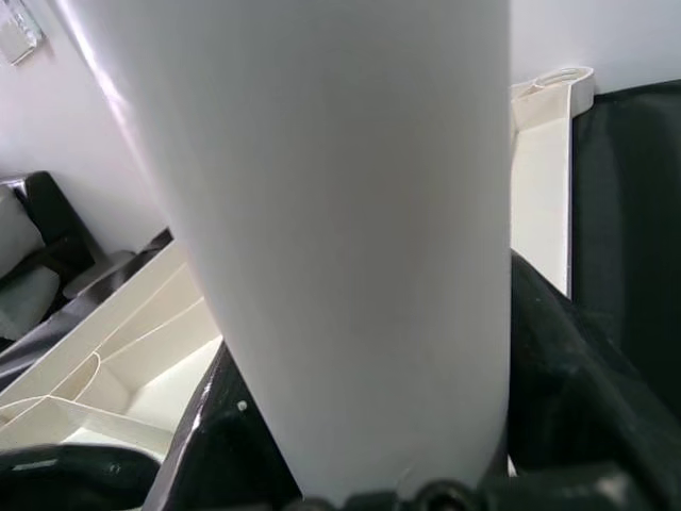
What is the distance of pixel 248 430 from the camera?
0.060m

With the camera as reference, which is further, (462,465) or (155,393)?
(155,393)

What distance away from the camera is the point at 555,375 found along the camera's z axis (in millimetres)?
57

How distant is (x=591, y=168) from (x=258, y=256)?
43.0cm

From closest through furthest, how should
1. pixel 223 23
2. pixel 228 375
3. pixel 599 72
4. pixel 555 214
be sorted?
pixel 223 23 → pixel 228 375 → pixel 555 214 → pixel 599 72

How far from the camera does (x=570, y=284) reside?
26.3 cm

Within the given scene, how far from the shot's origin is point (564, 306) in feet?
0.216

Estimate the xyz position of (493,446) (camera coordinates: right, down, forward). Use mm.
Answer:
(22, 29, 62)

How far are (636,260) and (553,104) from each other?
219mm

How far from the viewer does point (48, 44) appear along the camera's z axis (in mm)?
1013

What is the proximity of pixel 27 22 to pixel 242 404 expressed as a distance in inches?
50.20

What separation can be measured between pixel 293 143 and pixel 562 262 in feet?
0.864

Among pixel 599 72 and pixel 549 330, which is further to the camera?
pixel 599 72

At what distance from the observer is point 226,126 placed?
4.8 centimetres

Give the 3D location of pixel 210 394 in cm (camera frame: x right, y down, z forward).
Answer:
(-1.9, 2.1, 6.4)

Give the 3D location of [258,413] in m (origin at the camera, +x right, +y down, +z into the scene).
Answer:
(-0.012, 0.023, 0.060)

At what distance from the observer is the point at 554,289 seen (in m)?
0.071

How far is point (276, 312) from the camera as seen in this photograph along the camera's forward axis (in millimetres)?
59

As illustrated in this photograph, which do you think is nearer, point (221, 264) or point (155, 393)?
point (221, 264)

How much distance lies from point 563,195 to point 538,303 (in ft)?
1.021

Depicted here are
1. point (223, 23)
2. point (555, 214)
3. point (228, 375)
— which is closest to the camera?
point (223, 23)

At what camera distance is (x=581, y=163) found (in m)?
0.416

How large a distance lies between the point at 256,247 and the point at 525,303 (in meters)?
0.041
